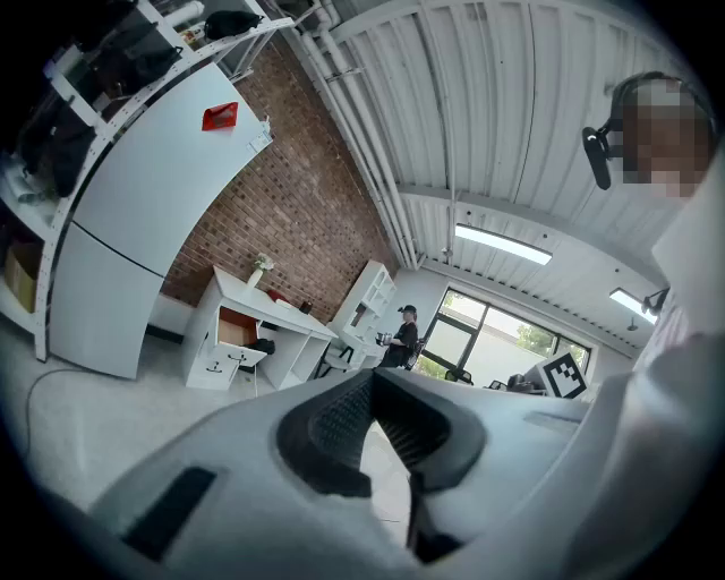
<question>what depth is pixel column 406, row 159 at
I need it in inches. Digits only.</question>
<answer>72.9</answer>
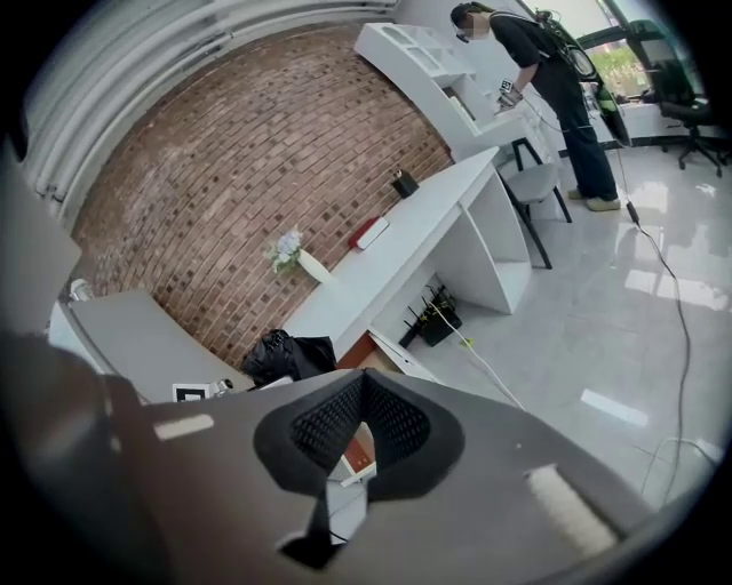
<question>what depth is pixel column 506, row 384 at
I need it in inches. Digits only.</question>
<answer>23.5</answer>
